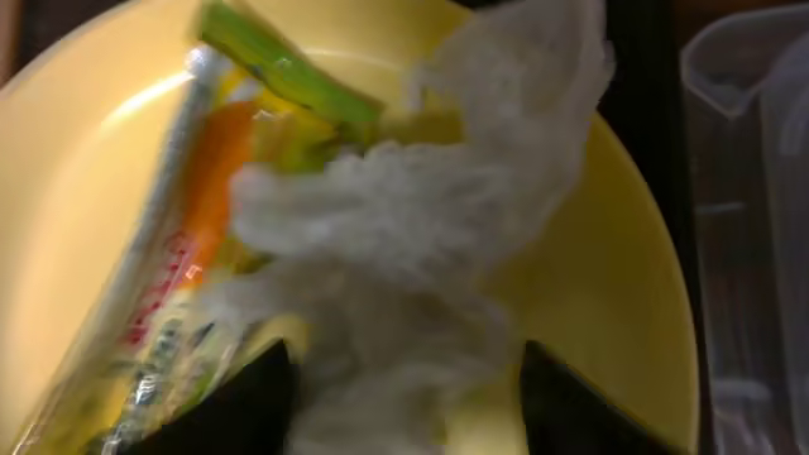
How big is the gap between the gripper tips and the plate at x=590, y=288?
Options: 0.19 metres | 0.03 metres | 0.10 metres | 0.05 metres
0.05 metres

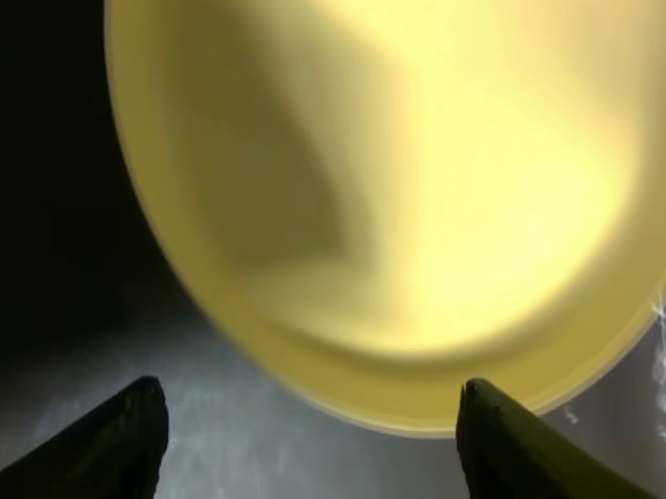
How big is the gap between the gripper tips and the plate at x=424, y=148?
Options: 0.08 metres | 0.05 metres
0.08 metres

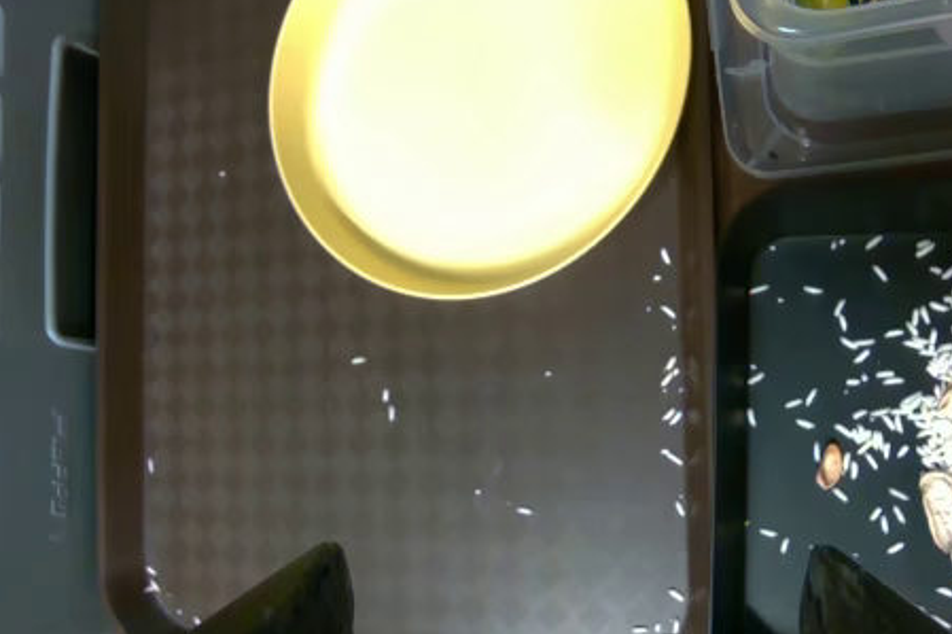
How big is the gap between the gripper tips and the black tray at x=779, y=333?
Options: 0.19 metres | 0.13 metres
0.19 metres

